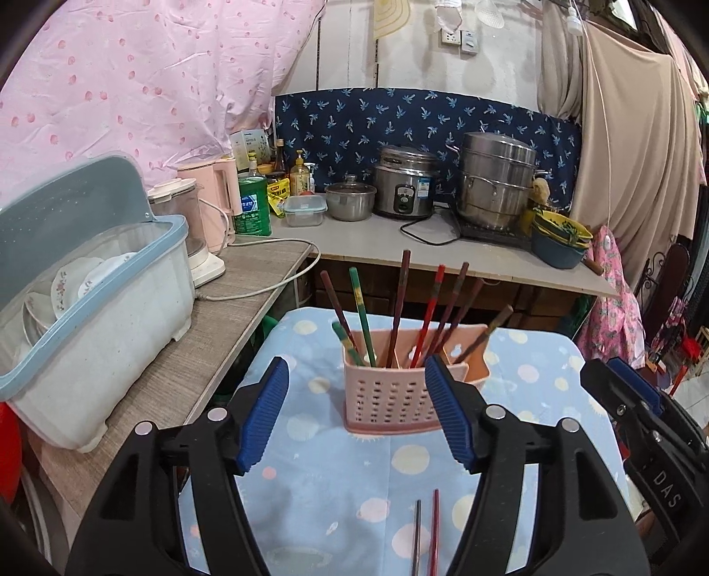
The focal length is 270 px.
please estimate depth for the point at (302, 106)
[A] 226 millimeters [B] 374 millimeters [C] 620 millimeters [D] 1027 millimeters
D
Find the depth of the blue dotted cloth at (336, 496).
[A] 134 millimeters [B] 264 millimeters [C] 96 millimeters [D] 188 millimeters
B
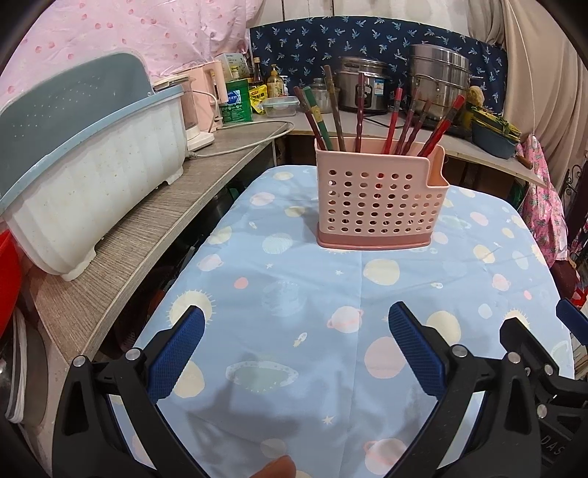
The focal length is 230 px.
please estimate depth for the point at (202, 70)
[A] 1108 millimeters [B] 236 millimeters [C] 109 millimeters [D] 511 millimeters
D
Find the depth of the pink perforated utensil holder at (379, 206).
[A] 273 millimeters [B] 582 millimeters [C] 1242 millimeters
A
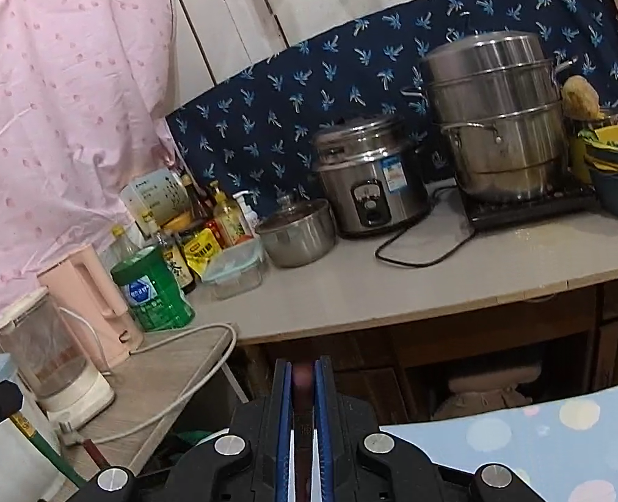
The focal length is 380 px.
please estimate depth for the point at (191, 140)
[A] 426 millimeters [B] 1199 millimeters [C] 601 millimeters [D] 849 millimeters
B
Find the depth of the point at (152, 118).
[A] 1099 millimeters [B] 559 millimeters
A
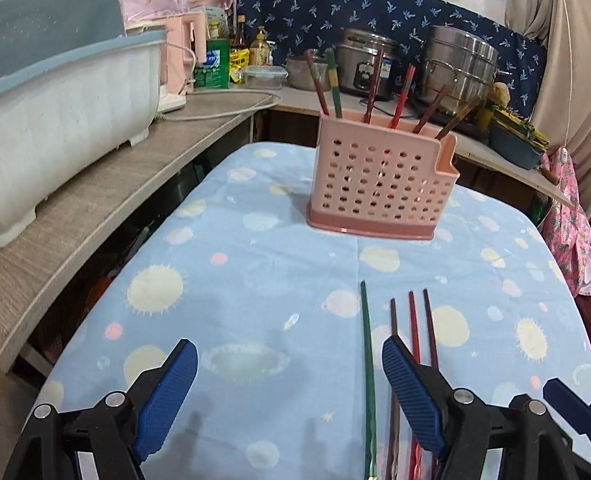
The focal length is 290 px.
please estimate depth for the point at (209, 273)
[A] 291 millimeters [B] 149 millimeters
A
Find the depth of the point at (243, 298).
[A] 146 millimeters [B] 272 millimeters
B
